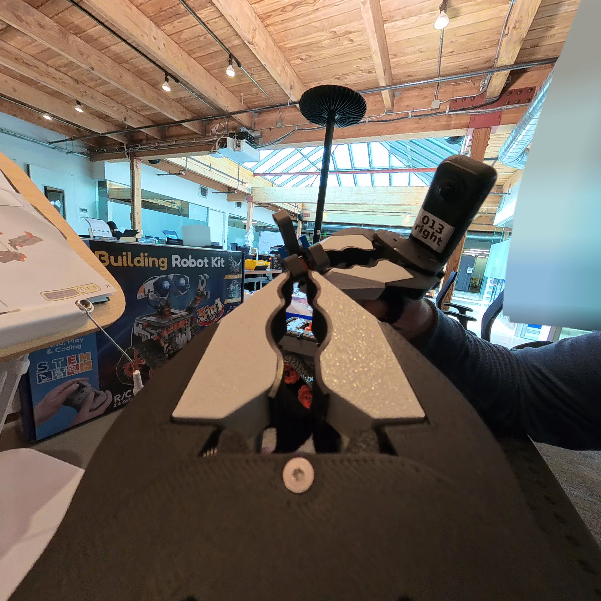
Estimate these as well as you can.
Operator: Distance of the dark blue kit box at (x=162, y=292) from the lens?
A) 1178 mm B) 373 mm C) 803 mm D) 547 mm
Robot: B)
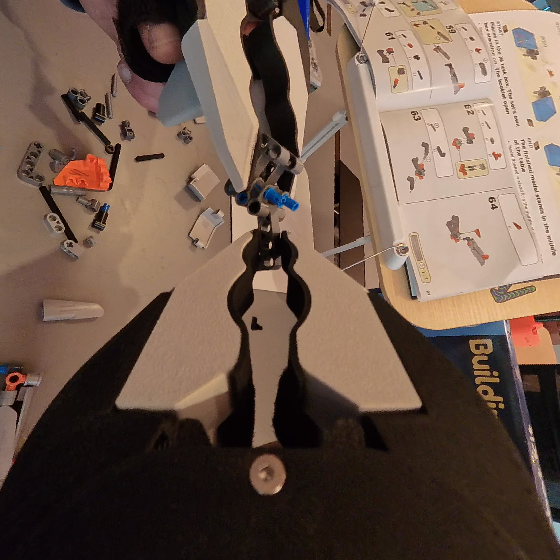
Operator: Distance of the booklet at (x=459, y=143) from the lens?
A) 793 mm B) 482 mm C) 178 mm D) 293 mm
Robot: D)
